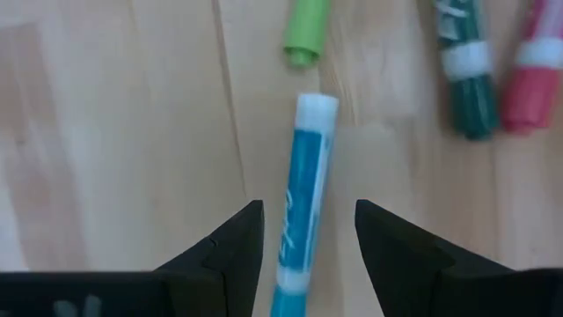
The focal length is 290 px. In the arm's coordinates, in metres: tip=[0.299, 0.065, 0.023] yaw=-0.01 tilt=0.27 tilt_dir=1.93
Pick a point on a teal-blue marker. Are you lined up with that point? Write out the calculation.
Teal-blue marker: pixel (303, 194)
Where the gripper would land: (310, 198)
Offset right in the picture: about -0.003 m
Offset up in the picture: about 0.002 m
Picture right, in the arm's axes = (cos(yaw), sin(yaw)) = (cos(-0.01), sin(-0.01)) = (1.000, -0.010)
Picture up, in the arm's axes = (-sin(yaw), cos(yaw)) = (0.010, 1.000)
Move = offset right * picture right + offset up * picture up = -0.003 * (1.000, -0.010) + 0.002 * (0.010, 1.000) = (-0.003, 0.002) m
Target = tip + move = (0.299, 0.065) + (-0.003, 0.002) = (0.296, 0.067) m
Distance to move = sqrt((-0.003)^2 + 0.002^2) = 0.004 m
Lined up (within 0.02 m)? 0.004 < 0.02, so yes
